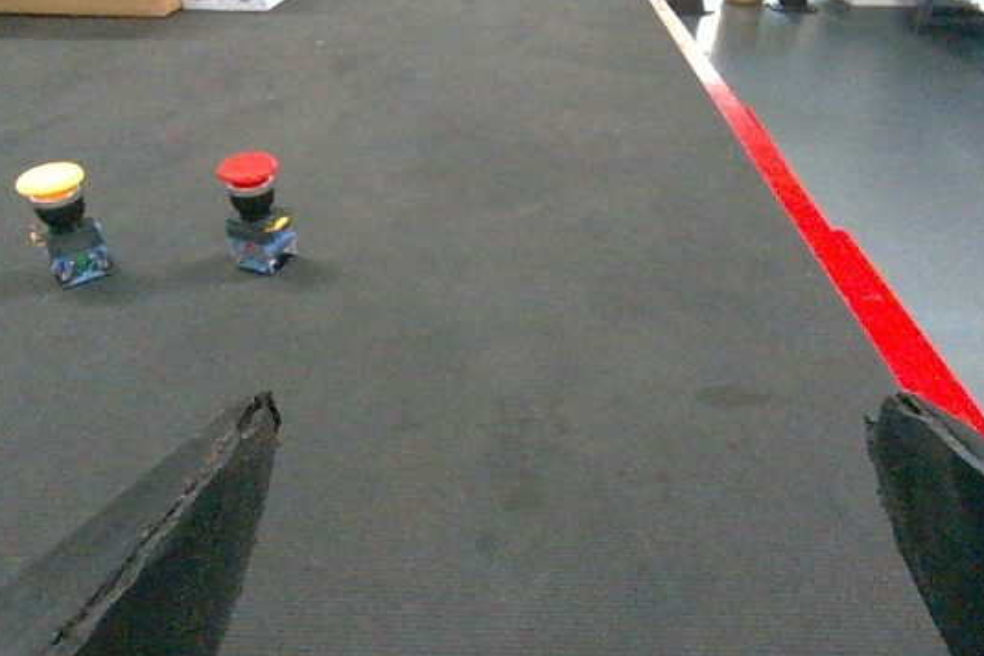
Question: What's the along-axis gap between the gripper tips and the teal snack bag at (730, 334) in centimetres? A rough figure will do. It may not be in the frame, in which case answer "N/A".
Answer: N/A

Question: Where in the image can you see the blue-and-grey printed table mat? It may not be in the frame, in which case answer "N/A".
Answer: N/A

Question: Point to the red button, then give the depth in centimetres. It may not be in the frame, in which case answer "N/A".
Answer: (253, 210), 49 centimetres

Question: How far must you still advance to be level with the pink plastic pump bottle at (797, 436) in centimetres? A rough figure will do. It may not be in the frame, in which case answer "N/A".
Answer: N/A

